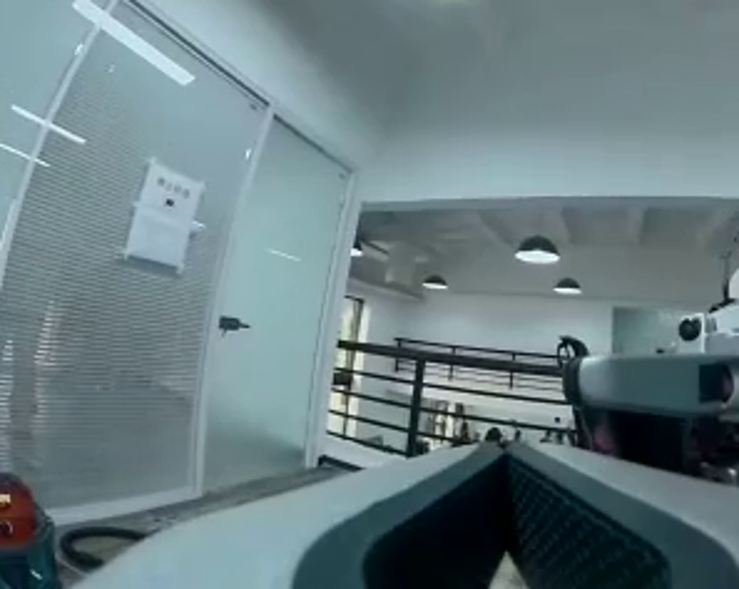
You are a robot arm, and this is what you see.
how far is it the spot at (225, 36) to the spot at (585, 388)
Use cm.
252.4 cm
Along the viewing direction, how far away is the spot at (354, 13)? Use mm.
2697 mm
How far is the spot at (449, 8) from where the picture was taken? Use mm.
2438 mm
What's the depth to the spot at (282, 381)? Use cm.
269.1 cm
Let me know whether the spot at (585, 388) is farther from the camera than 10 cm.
yes
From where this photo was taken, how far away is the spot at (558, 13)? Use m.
2.206 m
